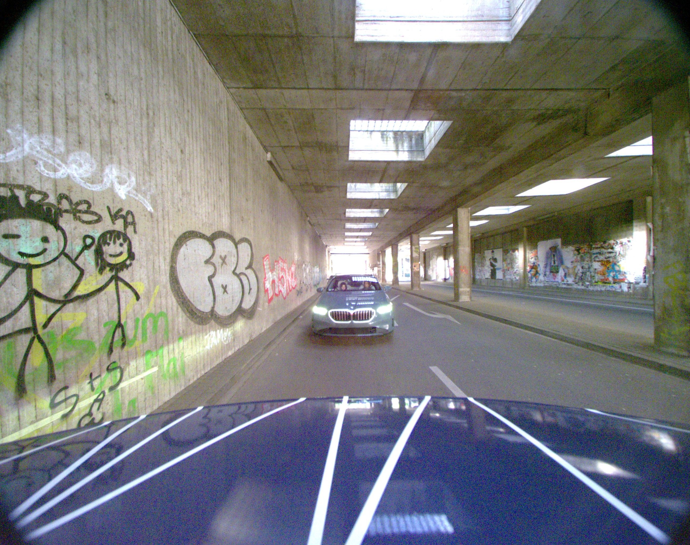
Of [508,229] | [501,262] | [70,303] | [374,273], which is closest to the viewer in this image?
[70,303]

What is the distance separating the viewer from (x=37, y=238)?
5.55 ft

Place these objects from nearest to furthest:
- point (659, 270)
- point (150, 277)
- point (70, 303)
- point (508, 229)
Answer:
1. point (70, 303)
2. point (150, 277)
3. point (659, 270)
4. point (508, 229)

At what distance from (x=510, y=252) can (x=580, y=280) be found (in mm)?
6141

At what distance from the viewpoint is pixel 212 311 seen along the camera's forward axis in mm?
3918

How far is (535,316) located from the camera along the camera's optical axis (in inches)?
307

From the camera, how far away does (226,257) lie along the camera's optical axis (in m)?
4.40

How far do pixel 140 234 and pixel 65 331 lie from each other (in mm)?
1122

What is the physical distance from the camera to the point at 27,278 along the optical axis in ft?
5.39

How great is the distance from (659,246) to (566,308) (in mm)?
7469

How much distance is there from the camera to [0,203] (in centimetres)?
151

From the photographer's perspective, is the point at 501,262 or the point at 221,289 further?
the point at 501,262

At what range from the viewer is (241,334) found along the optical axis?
195 inches

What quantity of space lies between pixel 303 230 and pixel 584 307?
43.2 ft

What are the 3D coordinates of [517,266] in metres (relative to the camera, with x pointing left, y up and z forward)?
(-13.24, 0.66, 18.72)

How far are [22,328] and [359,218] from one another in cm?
1412

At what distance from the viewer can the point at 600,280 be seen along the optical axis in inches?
499

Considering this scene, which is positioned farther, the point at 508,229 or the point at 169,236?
the point at 508,229

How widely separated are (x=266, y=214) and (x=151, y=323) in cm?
479

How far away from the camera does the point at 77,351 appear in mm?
1933

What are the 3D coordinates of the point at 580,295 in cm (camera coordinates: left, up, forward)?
(-1317, -113, 1362)

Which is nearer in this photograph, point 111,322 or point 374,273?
point 111,322

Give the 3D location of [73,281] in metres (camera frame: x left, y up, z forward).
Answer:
(2.15, -0.05, 1.91)
